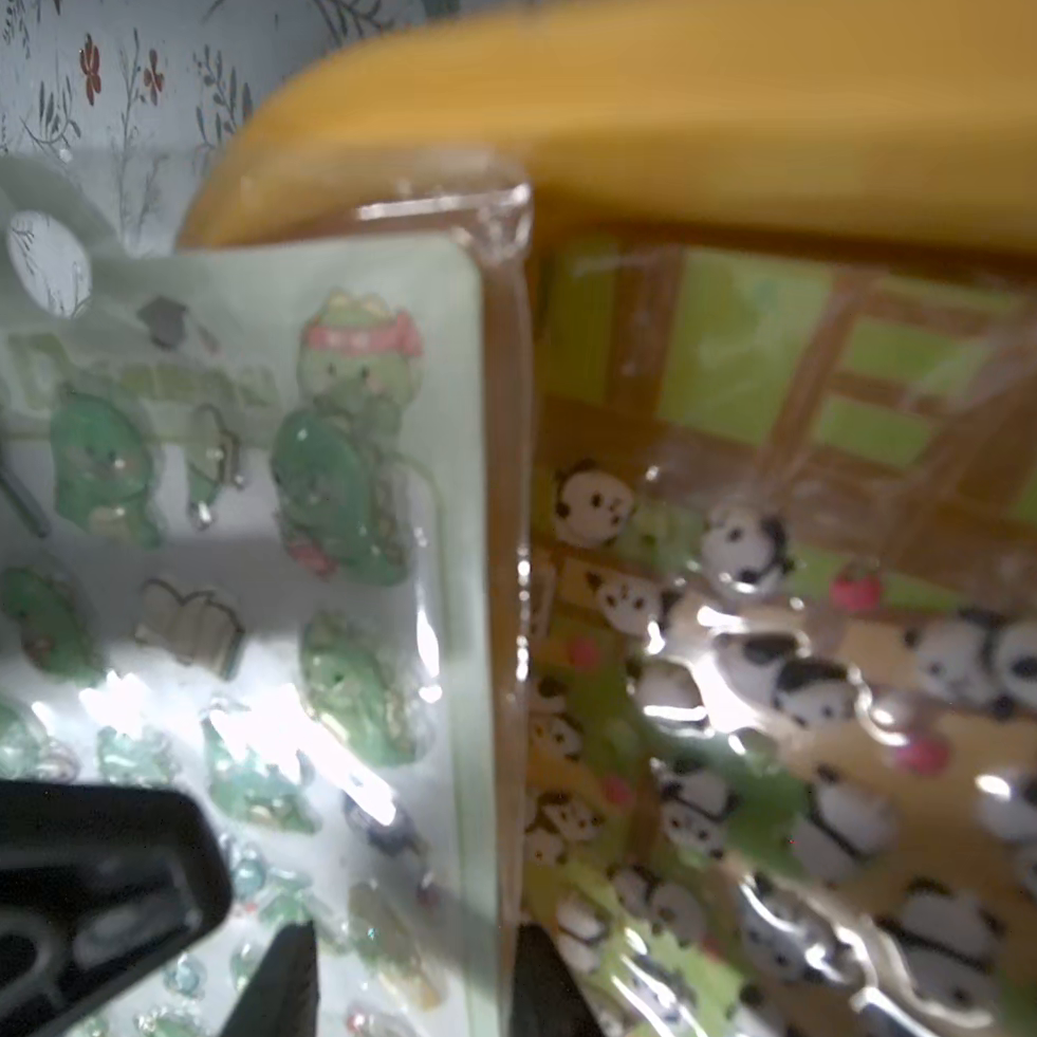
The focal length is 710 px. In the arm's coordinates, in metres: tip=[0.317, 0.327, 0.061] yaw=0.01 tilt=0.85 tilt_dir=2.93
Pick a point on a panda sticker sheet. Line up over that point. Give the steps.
Panda sticker sheet: at (994, 777)
Spot straight below the gripper: (443, 949)
Offset right in the picture ≈ 0.049 m
Offset up in the picture ≈ 0.041 m
Picture right, in the arm's axes = (cos(yaw), sin(yaw)) = (cos(0.01), sin(0.01)) = (1.000, 0.010)
Picture up, in the arm's axes = (-sin(yaw), cos(yaw)) = (-0.010, 1.000)
Move = offset right × picture right + offset up × picture up = 0.049 × (1.000, 0.010) + 0.041 × (-0.010, 1.000) = (0.049, 0.041) m
Goal = tip + move = (0.317, 0.327) + (0.049, 0.041) = (0.366, 0.368) m
Distance to move = √(0.049² + 0.041²) = 0.064 m
Lined up to begin with (within 0.02 m)? 0.064 ≥ 0.02, so no
